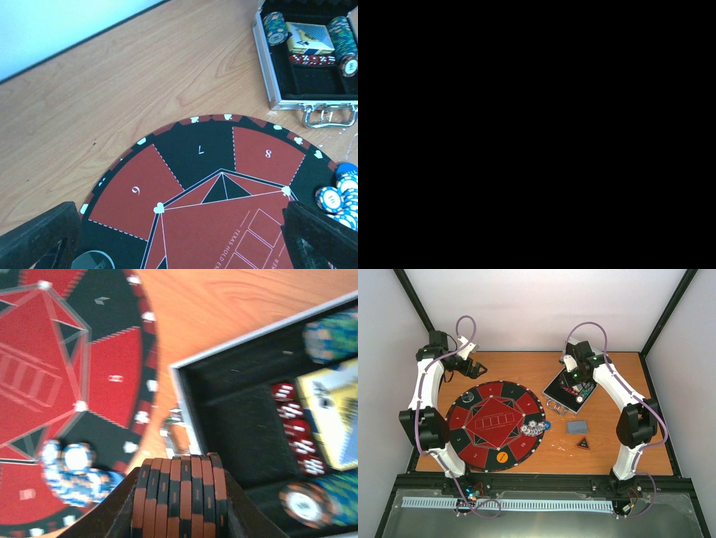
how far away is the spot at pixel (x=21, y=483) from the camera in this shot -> 31.8 cm.
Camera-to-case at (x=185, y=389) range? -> 23.4 cm.
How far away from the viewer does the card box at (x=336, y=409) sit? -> 20.0 cm.
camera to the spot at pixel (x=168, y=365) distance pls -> 27.6 cm.
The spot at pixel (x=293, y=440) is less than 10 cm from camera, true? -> No.
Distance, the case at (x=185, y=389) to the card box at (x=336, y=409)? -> 14.5 cm.
